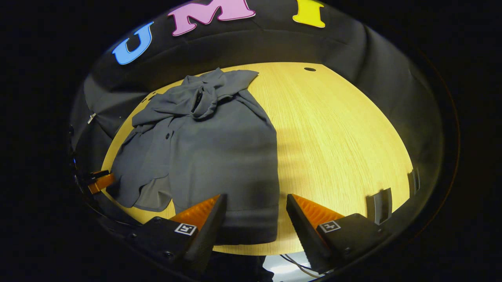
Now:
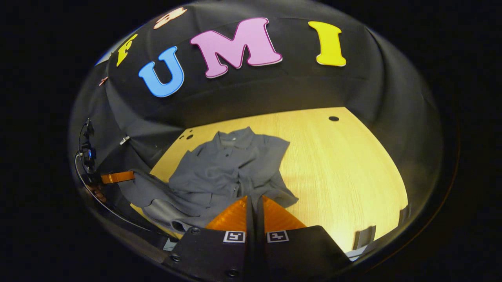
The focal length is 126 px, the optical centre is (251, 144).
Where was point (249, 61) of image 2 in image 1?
[220, 17]
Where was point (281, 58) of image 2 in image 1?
[254, 14]
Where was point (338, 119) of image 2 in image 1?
[315, 70]
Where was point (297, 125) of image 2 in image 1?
[267, 73]
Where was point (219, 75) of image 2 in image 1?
[186, 32]
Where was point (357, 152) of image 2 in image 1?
[340, 96]
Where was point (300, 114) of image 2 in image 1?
[272, 66]
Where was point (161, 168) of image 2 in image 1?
[123, 136]
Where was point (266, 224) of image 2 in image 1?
on the gripper
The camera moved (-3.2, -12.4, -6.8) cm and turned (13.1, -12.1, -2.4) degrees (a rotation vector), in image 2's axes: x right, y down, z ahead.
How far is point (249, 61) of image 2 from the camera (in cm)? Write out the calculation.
In image 1: (220, 17)
Lens distortion: too large to triangulate
Depth by eye: about 41.6 cm
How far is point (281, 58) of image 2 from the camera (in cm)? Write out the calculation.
In image 1: (254, 14)
Lens distortion: too large to triangulate
Depth by eye: about 39.6 cm
